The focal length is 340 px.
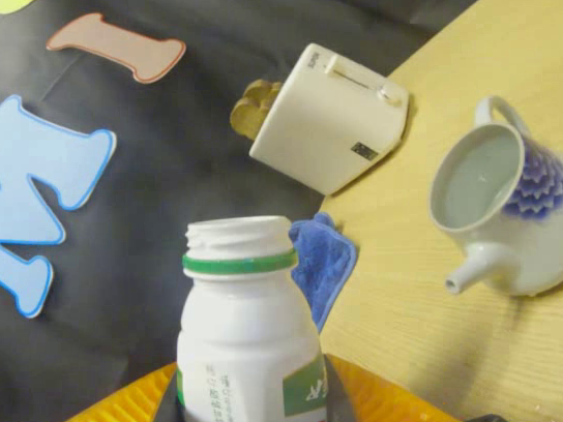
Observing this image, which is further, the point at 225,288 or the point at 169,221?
the point at 169,221

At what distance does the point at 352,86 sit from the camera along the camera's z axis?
14.67 inches

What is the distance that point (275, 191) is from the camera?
21.65 inches

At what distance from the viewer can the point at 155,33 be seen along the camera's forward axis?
57.2 centimetres

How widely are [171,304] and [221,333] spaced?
41.7cm

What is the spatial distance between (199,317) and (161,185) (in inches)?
17.23

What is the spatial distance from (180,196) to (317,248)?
0.24 meters

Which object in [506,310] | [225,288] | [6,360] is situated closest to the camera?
[225,288]

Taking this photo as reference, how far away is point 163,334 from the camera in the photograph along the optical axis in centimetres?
45.3

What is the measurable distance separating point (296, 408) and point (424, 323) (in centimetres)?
17.6

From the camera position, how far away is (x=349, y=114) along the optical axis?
1.232 ft

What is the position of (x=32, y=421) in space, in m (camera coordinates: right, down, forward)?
(-0.444, 0.448, 0.346)

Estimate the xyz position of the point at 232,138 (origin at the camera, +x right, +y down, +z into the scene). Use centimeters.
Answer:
(-8.3, -14.5, 55.2)

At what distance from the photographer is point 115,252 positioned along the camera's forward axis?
45.4 cm

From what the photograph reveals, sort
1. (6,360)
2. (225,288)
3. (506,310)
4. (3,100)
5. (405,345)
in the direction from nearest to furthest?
(225,288) → (506,310) → (405,345) → (6,360) → (3,100)

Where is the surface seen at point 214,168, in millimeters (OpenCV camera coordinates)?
(-110, -81, 530)

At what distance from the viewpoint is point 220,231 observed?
0.10 metres

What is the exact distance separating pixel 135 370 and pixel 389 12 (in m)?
0.91

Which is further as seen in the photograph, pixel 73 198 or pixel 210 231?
pixel 73 198

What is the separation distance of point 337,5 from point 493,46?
1.400 feet

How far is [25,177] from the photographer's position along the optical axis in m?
0.43

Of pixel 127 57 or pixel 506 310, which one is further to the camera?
pixel 127 57

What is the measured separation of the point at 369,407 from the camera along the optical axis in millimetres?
92
